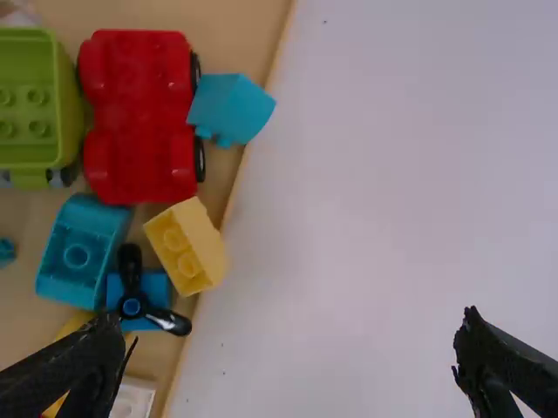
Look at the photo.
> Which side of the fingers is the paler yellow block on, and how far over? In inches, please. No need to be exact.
2 inches to the left
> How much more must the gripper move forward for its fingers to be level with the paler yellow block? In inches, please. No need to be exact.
3 inches
